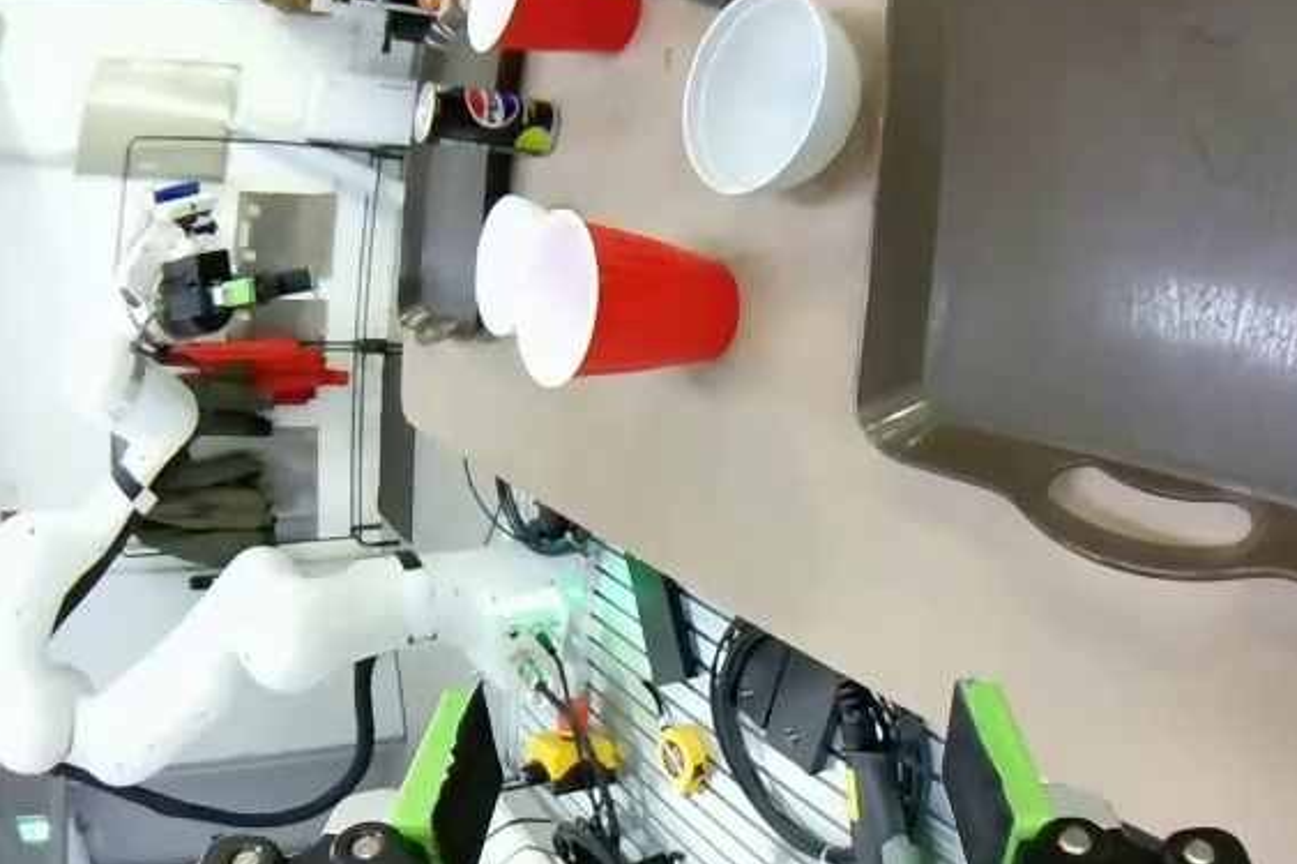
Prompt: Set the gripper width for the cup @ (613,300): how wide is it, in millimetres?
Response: Around 79 millimetres across.

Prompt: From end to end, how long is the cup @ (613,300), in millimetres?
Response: Probably 127 millimetres.

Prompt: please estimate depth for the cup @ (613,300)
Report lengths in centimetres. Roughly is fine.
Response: About 42 centimetres.

